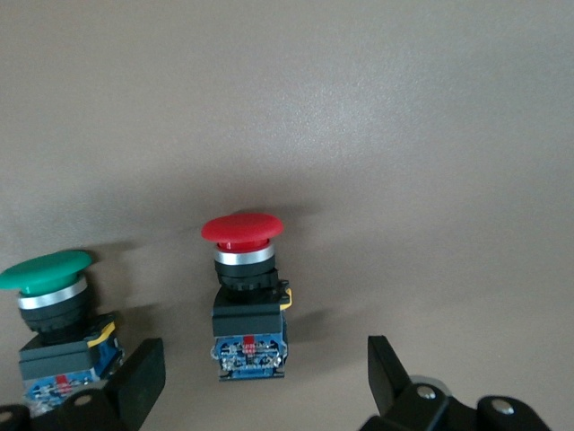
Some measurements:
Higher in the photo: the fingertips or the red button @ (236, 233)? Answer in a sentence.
The red button @ (236, 233) is higher in the photo.
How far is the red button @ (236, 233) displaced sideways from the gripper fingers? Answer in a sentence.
The left/right gap between the gripper fingers and the red button @ (236, 233) measures 1.3 centimetres left.
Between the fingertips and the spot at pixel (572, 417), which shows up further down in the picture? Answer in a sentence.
In the picture, the spot at pixel (572, 417) appears further down.
